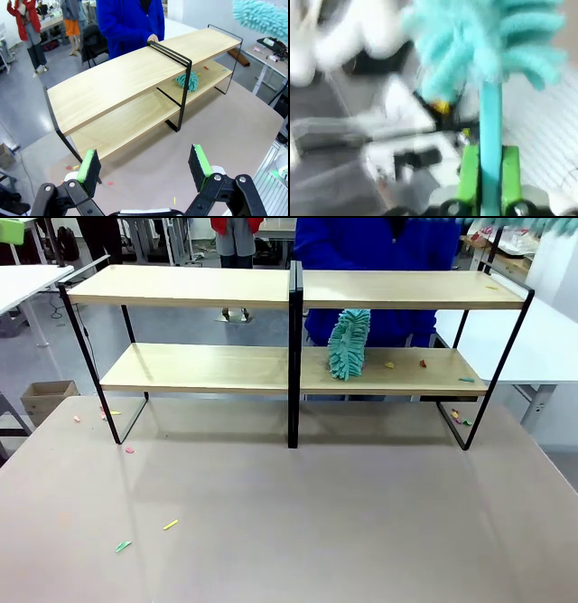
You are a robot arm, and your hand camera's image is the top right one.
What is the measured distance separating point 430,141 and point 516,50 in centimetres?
104.8

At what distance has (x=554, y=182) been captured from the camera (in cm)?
86.4

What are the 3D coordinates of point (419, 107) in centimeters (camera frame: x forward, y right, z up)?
(117.3, -5.7, 0.1)

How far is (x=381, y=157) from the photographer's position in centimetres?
144.2

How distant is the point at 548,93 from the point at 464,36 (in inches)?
32.07

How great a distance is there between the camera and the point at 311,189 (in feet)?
9.477

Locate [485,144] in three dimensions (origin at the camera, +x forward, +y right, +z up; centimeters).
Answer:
(12.7, 2.2, -1.6)

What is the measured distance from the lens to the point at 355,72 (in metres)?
2.393

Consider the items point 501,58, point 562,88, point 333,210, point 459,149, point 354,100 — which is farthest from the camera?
point 354,100

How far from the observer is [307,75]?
3.283 feet

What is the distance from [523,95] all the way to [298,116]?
10.878 feet

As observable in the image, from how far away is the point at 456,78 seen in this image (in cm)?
11.7

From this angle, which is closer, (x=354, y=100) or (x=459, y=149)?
(x=459, y=149)

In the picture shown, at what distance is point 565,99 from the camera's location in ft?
2.658

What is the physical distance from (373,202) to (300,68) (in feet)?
8.054

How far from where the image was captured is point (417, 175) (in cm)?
121.1

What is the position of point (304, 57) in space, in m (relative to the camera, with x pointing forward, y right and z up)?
(0.960, -0.444, 0.162)

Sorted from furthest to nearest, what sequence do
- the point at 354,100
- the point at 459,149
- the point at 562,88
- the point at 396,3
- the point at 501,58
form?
the point at 354,100, the point at 459,149, the point at 396,3, the point at 562,88, the point at 501,58

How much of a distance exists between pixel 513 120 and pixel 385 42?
0.477 metres

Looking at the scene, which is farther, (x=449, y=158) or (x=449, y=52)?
(x=449, y=158)

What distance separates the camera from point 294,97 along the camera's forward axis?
370.8 centimetres

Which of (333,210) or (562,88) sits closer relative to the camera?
(562,88)
